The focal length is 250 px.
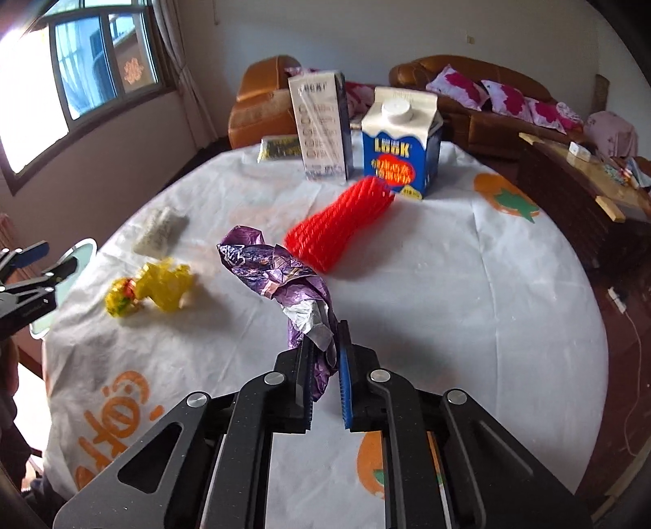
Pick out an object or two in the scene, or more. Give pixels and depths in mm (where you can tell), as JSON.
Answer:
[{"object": "crumpled purple wrapper", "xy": [277, 273], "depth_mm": 130}, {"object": "wooden bench", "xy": [590, 195]}, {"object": "white tablecloth", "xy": [448, 285], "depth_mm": 166}, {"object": "red foam net", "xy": [342, 224]}]

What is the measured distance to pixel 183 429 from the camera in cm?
5.1

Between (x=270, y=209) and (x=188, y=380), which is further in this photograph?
(x=270, y=209)

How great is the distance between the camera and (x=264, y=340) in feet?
0.52

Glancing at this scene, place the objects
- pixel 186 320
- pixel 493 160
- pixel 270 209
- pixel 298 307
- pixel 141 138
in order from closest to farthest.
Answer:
1. pixel 298 307
2. pixel 186 320
3. pixel 270 209
4. pixel 141 138
5. pixel 493 160

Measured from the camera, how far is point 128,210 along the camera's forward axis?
133.2cm

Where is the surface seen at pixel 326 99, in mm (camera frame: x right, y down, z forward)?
(5, -176, 221)

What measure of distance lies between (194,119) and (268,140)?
2.32 meters

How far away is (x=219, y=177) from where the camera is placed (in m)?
0.33

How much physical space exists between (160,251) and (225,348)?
158mm

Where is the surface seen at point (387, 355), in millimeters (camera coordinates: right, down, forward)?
(39, 52, 139)

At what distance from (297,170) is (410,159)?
157 mm

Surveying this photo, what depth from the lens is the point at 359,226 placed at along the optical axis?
7.96 inches

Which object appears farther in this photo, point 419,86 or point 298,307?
point 419,86

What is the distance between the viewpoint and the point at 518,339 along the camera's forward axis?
12.3 cm

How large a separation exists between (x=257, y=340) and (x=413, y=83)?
2374 millimetres

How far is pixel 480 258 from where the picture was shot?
0.18 meters

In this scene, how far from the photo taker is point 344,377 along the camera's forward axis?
81mm
